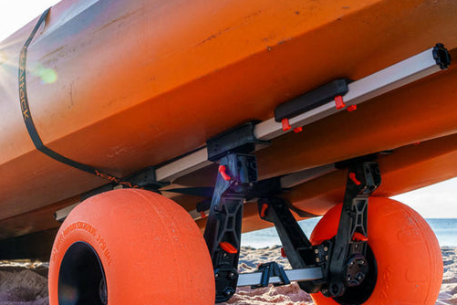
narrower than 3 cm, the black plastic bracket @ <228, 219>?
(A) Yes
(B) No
B
